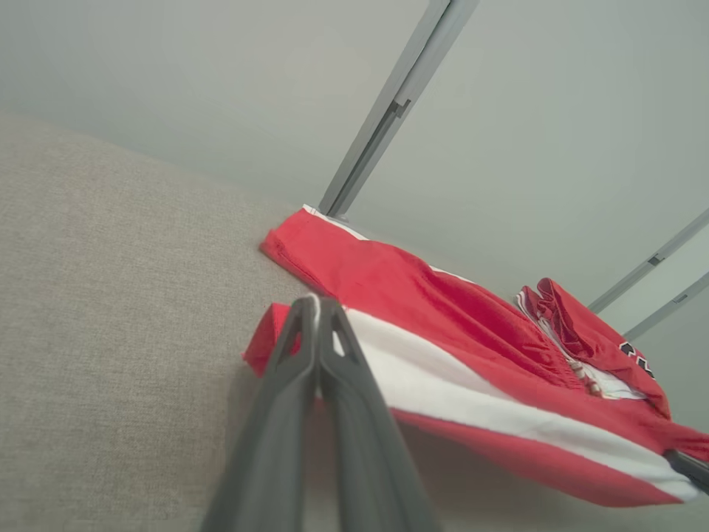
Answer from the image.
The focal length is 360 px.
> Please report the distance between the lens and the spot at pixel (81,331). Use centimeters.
18.0 centimeters
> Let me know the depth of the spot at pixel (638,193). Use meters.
0.971 meters
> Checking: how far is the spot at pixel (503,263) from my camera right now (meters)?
1.021 meters
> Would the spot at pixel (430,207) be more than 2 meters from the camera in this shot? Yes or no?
No
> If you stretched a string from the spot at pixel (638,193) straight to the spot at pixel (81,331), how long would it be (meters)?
1.197 meters
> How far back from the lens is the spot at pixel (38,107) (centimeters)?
51.8 centimeters
